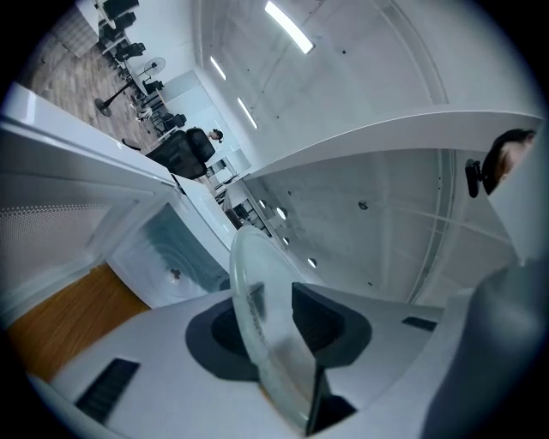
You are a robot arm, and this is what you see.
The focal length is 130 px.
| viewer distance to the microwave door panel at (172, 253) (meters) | 0.33 |
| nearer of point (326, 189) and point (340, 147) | point (340, 147) |
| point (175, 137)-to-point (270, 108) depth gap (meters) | 1.93 |
